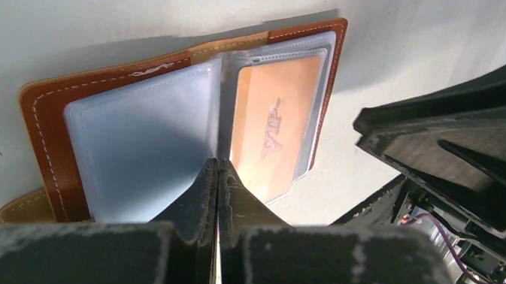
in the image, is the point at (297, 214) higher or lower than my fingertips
lower
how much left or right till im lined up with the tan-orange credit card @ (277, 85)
2.8 cm right
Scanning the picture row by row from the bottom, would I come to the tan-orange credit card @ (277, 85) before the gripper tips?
no
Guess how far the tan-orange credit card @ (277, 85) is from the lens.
roughly 15.4 cm
